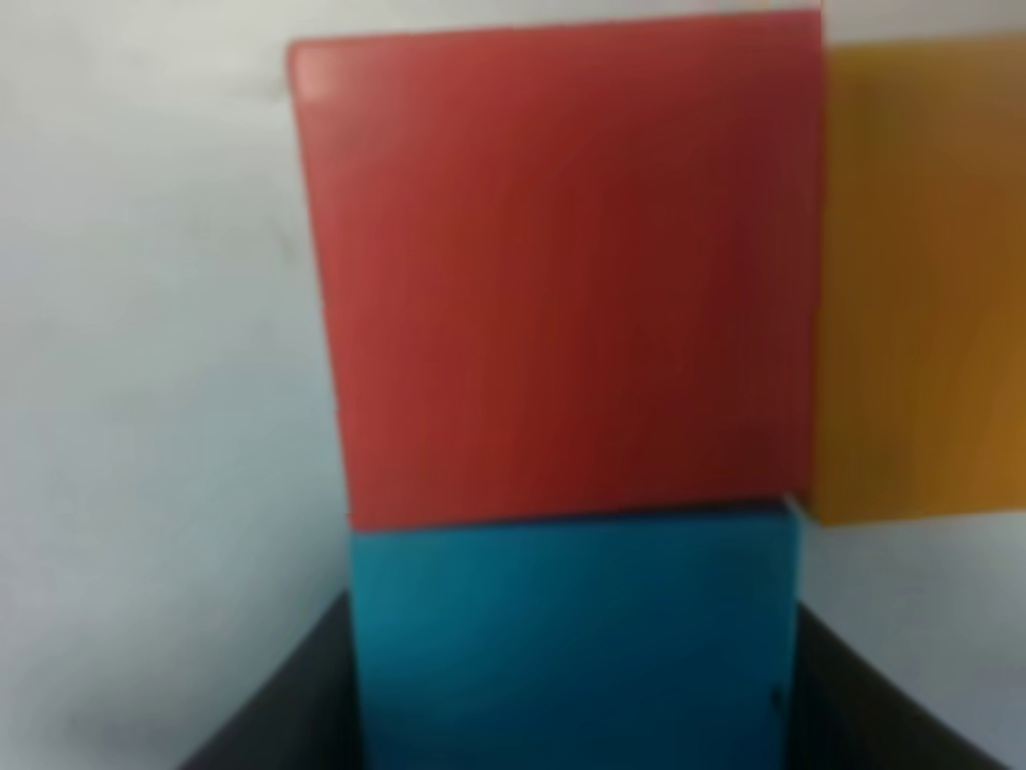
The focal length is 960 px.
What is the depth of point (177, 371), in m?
0.113
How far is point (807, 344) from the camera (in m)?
0.090
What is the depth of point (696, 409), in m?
0.090
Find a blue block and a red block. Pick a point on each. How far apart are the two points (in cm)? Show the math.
Blue block: at (568, 634), depth ≈ 9.3 cm
Red block: at (561, 267), depth ≈ 8.5 cm
Difference in the image plane ≈ 3.4 cm
Depth difference = 9.3 - 8.5 = 0.8 cm
Total distance = √(difference in the image plane² + depth difference²) = √(3.4² + 0.8²) = 3.5 cm
